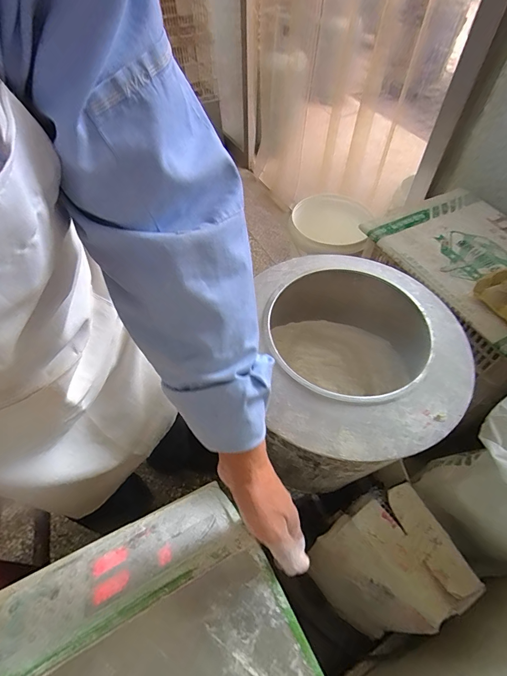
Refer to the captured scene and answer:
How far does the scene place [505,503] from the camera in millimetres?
552

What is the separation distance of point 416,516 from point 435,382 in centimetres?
33.8

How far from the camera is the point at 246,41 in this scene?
62.17 inches

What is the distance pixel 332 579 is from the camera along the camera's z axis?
0.68 meters

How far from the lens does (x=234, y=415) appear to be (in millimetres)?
296

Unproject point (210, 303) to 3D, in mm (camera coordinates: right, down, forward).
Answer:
(-32, -26, 257)

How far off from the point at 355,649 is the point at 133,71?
0.99 meters

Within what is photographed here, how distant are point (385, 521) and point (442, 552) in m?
0.10

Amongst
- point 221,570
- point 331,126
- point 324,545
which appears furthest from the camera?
point 331,126

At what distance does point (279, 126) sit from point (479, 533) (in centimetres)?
178.3

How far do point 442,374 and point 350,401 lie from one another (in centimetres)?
13.7

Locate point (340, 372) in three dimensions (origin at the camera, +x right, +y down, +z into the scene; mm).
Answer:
(170, 68, 676)

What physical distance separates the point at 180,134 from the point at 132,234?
72 millimetres

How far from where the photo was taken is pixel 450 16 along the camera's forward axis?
1193 millimetres

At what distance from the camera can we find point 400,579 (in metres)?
0.57

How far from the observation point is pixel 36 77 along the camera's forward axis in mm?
165

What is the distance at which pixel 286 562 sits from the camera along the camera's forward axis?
0.32 meters

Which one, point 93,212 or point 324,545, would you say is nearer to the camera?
point 93,212

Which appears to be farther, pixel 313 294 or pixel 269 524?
pixel 313 294

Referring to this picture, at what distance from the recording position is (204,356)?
0.900ft

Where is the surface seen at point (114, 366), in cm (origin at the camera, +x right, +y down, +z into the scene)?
(-21.9, 4.4, 54.7)

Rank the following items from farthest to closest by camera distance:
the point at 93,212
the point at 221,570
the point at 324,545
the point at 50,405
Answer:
the point at 324,545, the point at 50,405, the point at 221,570, the point at 93,212

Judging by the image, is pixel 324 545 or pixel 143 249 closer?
pixel 143 249
